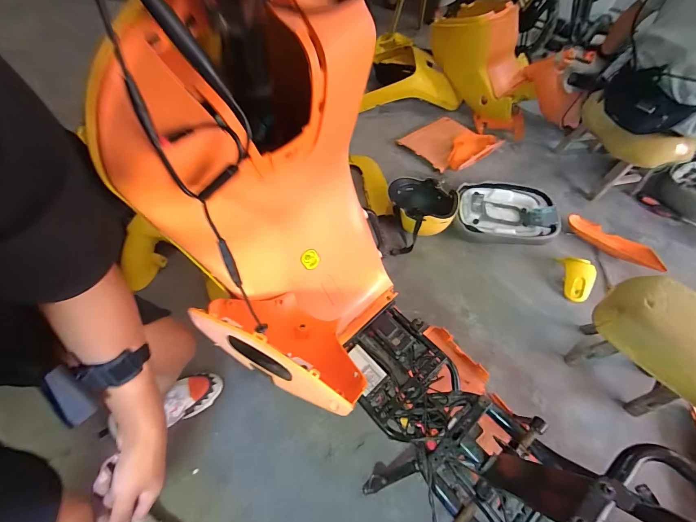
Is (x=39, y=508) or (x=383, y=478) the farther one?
(x=383, y=478)

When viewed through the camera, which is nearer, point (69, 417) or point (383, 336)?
point (69, 417)

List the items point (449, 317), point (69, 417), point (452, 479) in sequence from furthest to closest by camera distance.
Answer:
point (449, 317)
point (452, 479)
point (69, 417)

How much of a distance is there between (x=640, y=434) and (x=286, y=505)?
0.934 m

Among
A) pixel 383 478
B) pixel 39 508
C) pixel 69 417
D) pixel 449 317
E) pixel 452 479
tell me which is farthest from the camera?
pixel 449 317

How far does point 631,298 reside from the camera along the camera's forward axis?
806 mm

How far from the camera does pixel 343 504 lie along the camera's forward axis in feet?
2.560

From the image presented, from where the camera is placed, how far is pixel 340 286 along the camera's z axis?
69.6 cm

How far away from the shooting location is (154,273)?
3.609 ft

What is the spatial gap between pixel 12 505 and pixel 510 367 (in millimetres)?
1047

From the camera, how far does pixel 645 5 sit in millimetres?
1026

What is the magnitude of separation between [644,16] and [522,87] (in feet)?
1.597

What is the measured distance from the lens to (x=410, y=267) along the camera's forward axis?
44.57 inches

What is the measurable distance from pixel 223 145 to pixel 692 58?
4.352ft

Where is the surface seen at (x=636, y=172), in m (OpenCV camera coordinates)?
(1.140, -0.352, 1.286)

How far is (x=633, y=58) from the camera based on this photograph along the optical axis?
107.8cm

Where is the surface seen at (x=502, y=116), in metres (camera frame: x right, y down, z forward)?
(0.725, -0.679, 1.527)

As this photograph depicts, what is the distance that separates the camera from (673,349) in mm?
730

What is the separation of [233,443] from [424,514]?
505 millimetres

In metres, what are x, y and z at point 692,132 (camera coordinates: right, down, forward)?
(1.119, -0.417, 1.055)

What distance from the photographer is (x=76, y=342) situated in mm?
373

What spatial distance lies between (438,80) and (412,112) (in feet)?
0.616

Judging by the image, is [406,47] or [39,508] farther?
[406,47]
